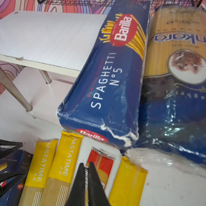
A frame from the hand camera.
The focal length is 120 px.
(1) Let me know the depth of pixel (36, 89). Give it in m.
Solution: Approximately 0.606 m.
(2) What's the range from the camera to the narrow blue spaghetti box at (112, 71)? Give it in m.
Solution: About 0.121 m.
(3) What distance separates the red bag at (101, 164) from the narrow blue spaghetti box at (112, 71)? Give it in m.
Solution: I get 0.360 m.
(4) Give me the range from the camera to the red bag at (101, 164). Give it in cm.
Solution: It's about 40.0 cm away.
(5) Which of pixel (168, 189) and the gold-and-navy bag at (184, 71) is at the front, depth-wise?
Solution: That's the gold-and-navy bag at (184, 71).
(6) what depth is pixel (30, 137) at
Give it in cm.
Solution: The depth is 45.8 cm.
